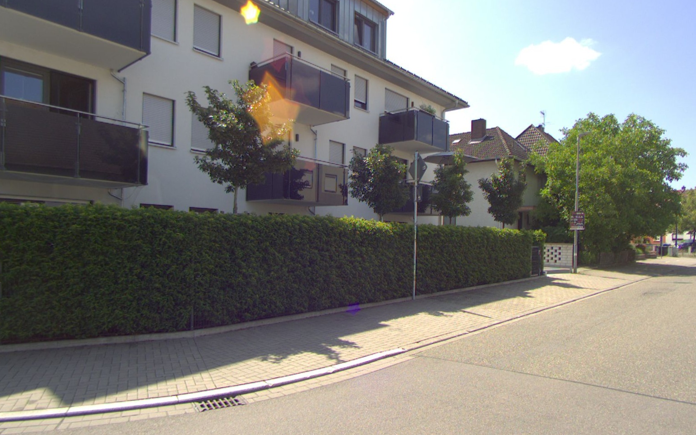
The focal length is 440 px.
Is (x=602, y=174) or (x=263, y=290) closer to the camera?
(x=263, y=290)

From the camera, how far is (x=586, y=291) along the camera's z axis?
14078 mm

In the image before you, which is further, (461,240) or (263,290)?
(461,240)

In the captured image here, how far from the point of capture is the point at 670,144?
103 ft

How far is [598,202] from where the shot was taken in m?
25.1

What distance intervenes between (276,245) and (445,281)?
6.44 meters

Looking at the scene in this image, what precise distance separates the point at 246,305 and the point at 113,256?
236 centimetres

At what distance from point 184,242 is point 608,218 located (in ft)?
83.5

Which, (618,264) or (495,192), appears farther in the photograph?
(618,264)

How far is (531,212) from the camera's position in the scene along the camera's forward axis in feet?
101

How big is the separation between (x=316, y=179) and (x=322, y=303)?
5194 millimetres

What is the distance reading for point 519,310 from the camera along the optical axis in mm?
10155

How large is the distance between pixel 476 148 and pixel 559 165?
5.43 meters

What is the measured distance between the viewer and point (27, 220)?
19.6 feet

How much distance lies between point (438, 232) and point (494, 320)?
4.04 metres

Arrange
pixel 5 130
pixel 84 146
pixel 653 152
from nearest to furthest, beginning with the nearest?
pixel 5 130, pixel 84 146, pixel 653 152

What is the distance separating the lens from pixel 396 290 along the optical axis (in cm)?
1124

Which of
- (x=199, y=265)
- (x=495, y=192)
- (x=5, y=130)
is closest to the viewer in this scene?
(x=199, y=265)

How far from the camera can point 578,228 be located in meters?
26.6

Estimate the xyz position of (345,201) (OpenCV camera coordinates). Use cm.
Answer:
(-9, -58, 1747)

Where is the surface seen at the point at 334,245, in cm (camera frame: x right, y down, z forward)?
(-29, 58, 947)

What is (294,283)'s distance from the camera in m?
8.64

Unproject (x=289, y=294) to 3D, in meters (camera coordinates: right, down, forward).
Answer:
(-1.14, 1.43, 8.47)
